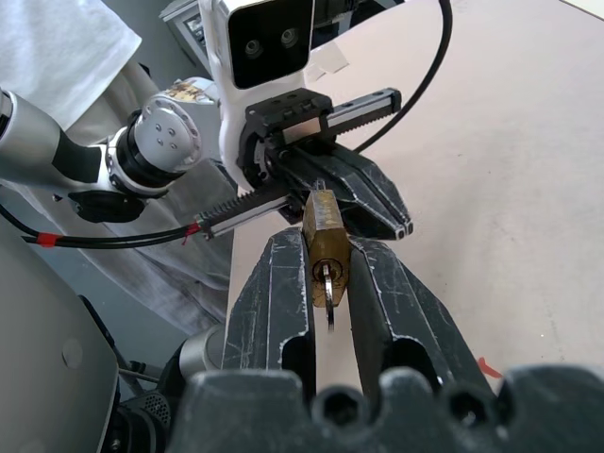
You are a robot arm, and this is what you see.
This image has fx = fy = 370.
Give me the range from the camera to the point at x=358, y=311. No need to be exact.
About 0.08m.
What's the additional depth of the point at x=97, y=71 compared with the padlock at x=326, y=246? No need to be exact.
About 0.50m.
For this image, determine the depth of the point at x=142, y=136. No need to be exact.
About 0.29m.
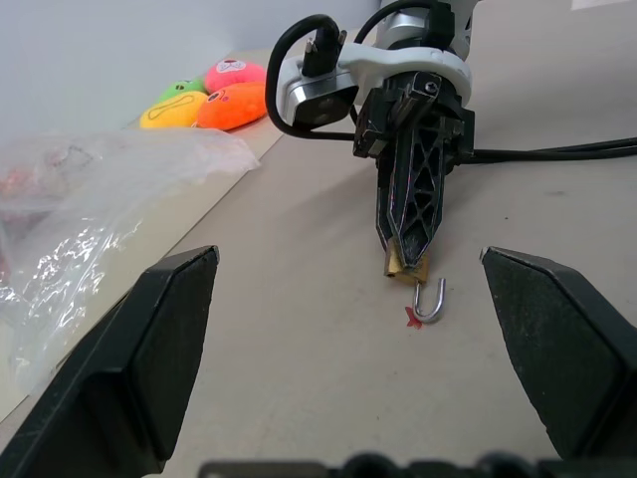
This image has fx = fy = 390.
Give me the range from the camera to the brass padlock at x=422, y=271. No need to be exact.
About 0.22m.
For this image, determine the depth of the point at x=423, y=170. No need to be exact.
About 0.22m.
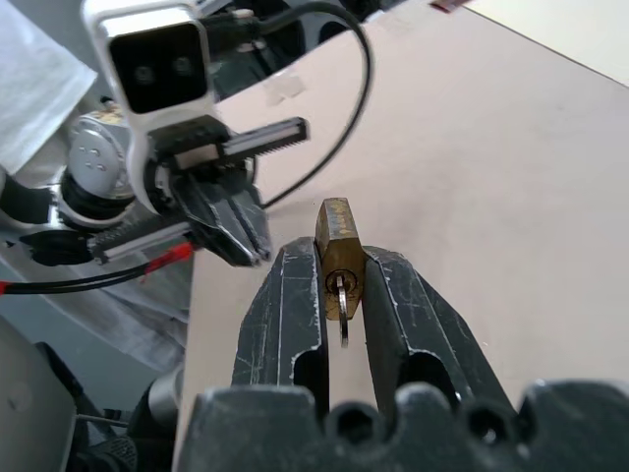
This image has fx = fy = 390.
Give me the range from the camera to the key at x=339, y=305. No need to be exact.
About 0.09m.
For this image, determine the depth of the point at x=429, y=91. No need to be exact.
About 0.40m.
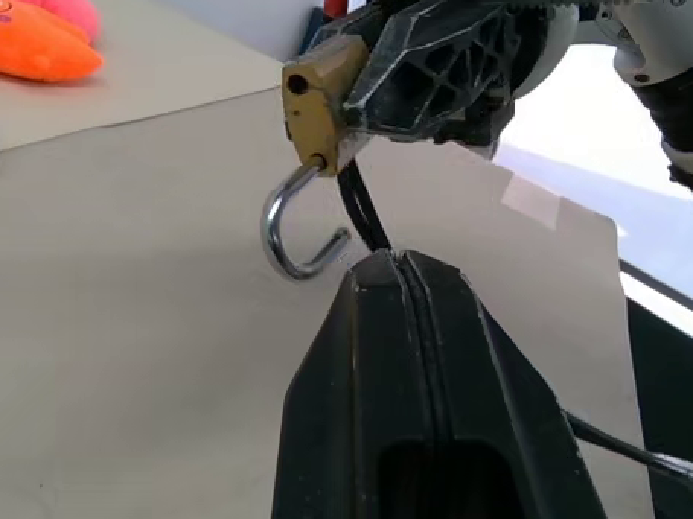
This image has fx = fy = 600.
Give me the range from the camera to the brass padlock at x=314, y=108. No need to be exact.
About 0.12m.
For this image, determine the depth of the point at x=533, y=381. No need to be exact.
About 0.07m.
